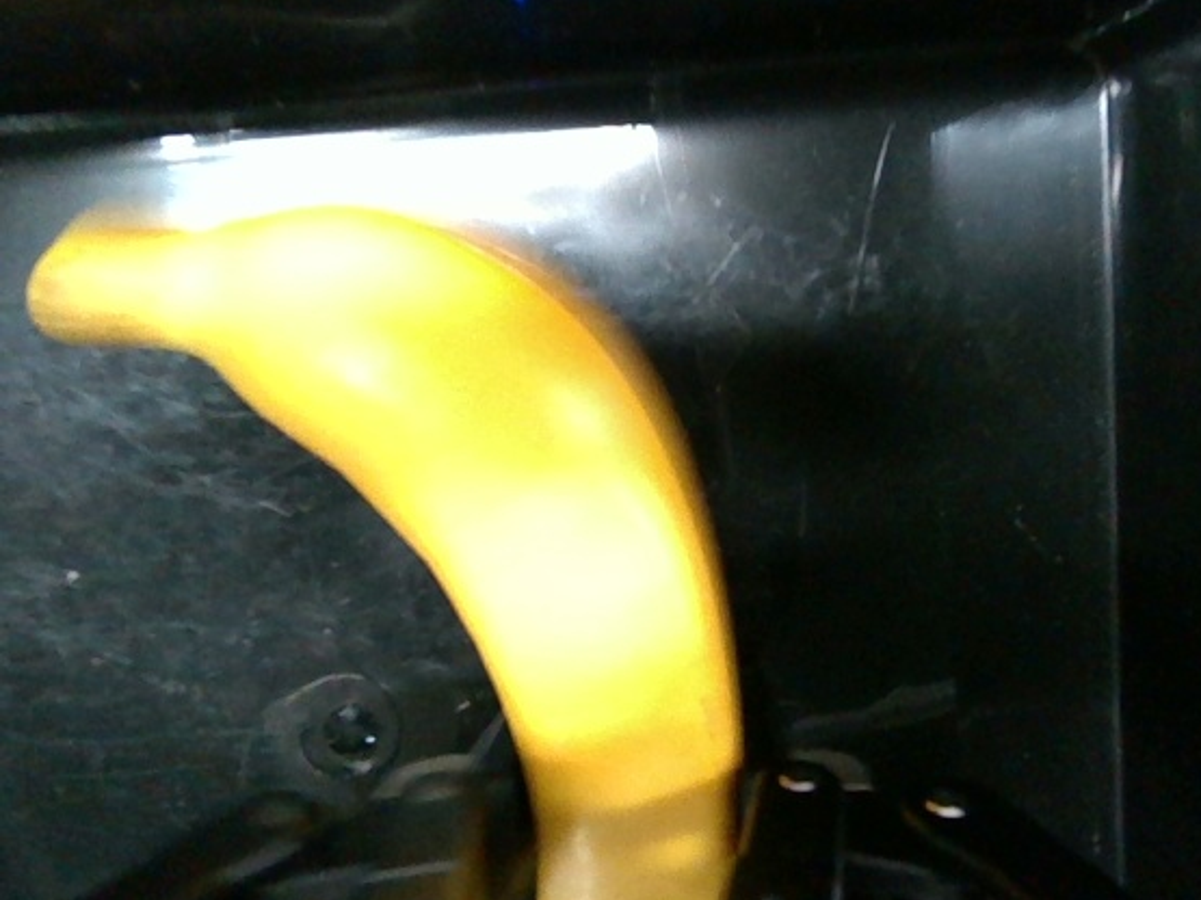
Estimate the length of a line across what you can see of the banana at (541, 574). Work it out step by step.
Actual span ≈ 10.7 cm
Opposite edges: (238, 221), (734, 799)
Apparent span = sqrt((734 - 238)^2 + (799 - 221)^2) = 762 px
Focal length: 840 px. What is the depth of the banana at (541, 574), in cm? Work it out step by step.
Distance from the camera = focal length * actual span / apparent span = 840 * 10.7 / 762 = 11.8 cm
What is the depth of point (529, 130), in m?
0.139
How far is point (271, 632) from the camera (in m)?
0.150
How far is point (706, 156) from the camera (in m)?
0.143
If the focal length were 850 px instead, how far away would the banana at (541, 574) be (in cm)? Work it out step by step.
Distance from the camera = focal length * actual span / apparent span = 850 * 10.7 / 762 = 11.9 cm
